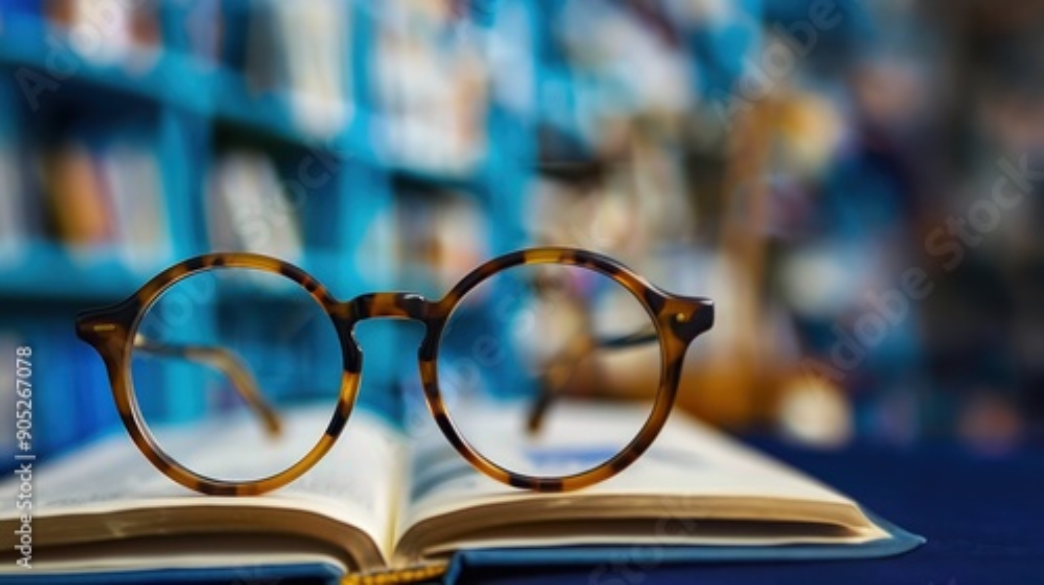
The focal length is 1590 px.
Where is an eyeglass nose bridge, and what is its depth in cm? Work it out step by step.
Location: (389, 306)
Edges: (349, 306), (431, 303)
Size in pixels = sqrt((431 - 349)**2 + (306 - 303)**2) = 82 px
True size ~ 1.9 cm
Depth = focal length * true size / size in pixels = 1590 * 1.9 / 82 = 36.8 cm
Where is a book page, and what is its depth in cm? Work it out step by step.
Location: (627, 502)
Edges: (414, 494), (886, 535)
Size in pixels = sqrt((886 - 414)**2 + (535 - 494)**2) = 474 px
True size ~ 10.3 cm
Depth = focal length * true size / size in pixels = 1590 * 10.3 / 474 = 34.6 cm
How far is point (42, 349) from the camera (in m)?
0.554
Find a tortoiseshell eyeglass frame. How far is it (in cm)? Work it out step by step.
Location: (391, 303)
Edges: (103, 360), (710, 322)
Size in pixels = sqrt((710 - 103)**2 + (360 - 322)**2) = 608 px
True size ~ 14.1 cm
Depth = focal length * true size / size in pixels = 1590 * 14.1 / 608 = 36.9 cm
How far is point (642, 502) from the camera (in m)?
0.345
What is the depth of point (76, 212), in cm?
55.5
